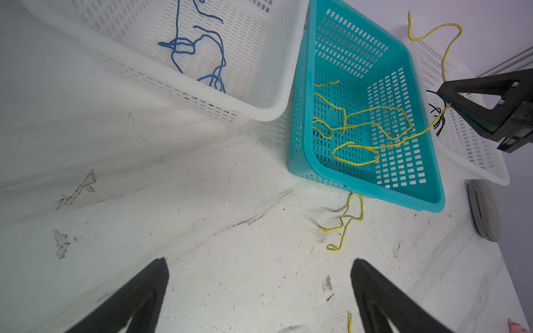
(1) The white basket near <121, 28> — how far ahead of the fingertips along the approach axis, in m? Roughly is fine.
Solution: 0.25 m.
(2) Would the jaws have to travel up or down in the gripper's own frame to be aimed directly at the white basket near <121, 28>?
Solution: Up.
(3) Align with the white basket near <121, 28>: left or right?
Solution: Left.
